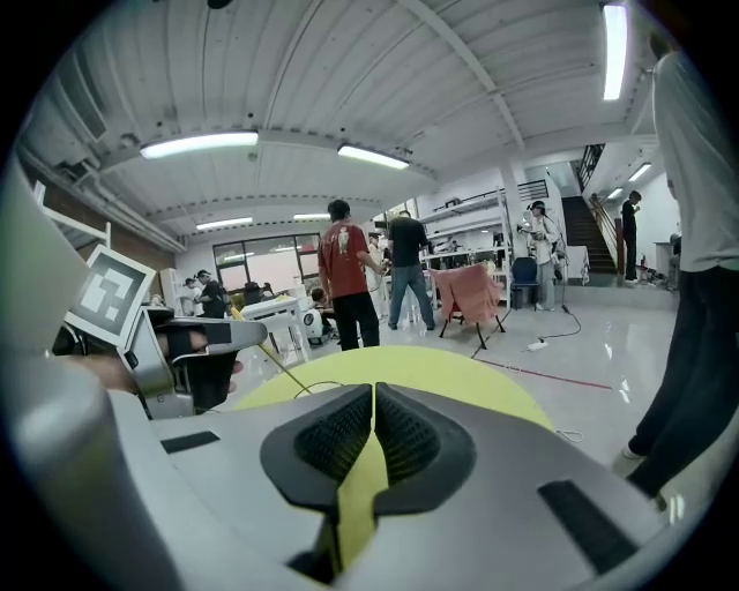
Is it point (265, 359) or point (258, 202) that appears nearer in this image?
point (265, 359)

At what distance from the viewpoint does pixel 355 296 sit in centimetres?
154.3

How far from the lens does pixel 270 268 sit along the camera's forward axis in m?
5.388

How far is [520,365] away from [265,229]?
269.55 inches

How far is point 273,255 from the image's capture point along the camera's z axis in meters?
5.358

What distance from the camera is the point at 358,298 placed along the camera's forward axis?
5.076 ft

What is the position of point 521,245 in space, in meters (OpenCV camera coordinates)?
(2.778, -0.999, 2.614)

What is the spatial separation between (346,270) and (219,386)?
1.390 m

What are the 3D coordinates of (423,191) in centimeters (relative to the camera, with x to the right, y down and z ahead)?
(136.6, -290.7, 419.1)

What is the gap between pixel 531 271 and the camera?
235.7cm

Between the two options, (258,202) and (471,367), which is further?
(258,202)

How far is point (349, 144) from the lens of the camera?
1.943 metres

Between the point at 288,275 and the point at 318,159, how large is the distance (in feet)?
13.140

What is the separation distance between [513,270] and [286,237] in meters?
6.339

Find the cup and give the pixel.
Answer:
(314,389)

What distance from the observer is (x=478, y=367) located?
37.6 centimetres

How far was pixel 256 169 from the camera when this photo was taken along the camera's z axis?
2.355 metres

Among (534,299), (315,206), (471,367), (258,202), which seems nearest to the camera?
(471,367)

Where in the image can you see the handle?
[283,364]
